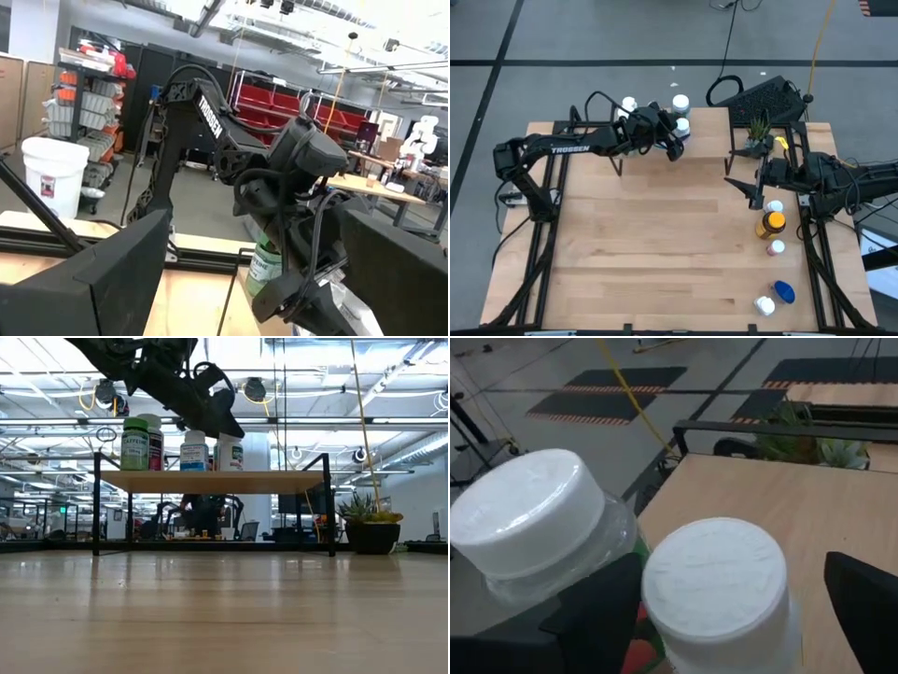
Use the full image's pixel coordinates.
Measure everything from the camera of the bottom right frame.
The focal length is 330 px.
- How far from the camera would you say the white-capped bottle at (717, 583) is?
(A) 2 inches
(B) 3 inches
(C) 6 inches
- (B)
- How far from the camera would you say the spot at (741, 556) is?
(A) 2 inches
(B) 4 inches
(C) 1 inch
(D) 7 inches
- (B)
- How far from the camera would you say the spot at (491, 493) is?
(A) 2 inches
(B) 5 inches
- (B)
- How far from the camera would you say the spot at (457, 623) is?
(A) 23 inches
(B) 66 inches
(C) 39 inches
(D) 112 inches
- (B)
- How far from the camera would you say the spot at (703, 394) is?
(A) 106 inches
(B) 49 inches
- (A)
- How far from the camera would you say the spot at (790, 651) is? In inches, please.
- 4 inches
